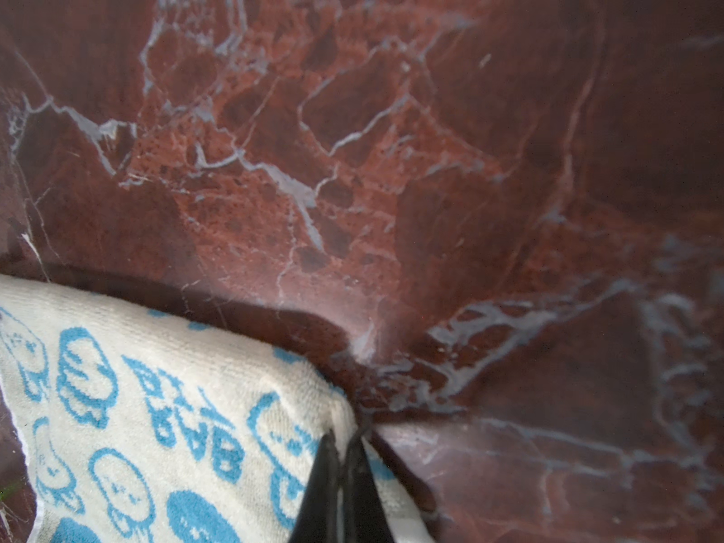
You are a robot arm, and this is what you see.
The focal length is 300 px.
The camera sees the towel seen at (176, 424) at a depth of 12.4 centimetres.
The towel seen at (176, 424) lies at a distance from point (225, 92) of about 12.3 centimetres.
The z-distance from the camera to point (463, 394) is 9.1 centimetres.
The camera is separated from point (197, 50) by 8.6 centimetres.
